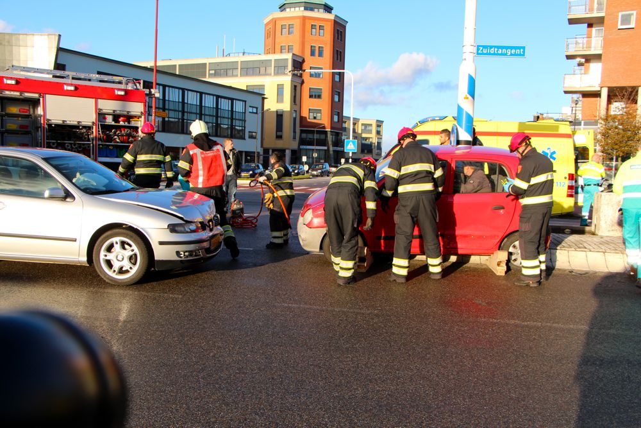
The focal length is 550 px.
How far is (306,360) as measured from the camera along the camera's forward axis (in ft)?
14.1

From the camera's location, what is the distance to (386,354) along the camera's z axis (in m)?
4.48

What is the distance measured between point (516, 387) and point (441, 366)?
57 centimetres

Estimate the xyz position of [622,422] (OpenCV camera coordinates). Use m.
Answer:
(1.85, 1.28, 3.40)

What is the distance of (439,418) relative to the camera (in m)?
3.40

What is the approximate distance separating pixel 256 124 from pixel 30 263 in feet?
211

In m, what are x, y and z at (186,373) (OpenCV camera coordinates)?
(-0.97, 1.15, 4.01)

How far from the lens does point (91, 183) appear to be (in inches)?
272

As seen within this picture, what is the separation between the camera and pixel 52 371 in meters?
0.95

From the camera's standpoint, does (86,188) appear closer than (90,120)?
Yes

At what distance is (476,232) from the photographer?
7.57 metres

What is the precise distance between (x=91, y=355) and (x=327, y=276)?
641 cm

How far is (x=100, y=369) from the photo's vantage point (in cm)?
102

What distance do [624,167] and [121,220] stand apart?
6.26 meters

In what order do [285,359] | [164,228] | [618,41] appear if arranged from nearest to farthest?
1. [285,359]
2. [164,228]
3. [618,41]

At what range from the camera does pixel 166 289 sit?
6.39 m

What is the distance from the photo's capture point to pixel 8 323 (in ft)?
3.23

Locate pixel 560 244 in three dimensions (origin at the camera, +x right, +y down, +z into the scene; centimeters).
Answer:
(368, 46, 851)

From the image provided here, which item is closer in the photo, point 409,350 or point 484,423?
point 484,423

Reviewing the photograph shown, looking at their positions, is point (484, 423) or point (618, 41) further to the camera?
point (618, 41)

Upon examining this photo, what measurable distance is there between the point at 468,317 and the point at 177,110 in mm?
54982

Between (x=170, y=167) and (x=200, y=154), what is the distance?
1162mm

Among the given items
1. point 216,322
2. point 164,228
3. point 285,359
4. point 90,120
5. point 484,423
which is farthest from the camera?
point 90,120
